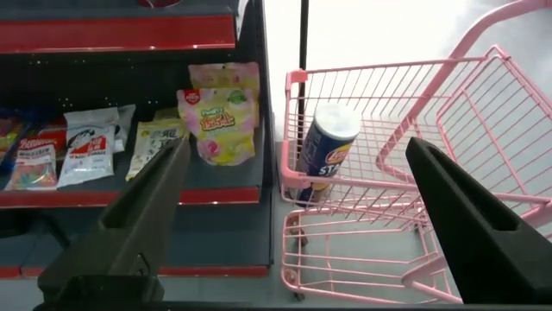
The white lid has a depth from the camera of 0.39 m.
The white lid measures 0.07 m across.
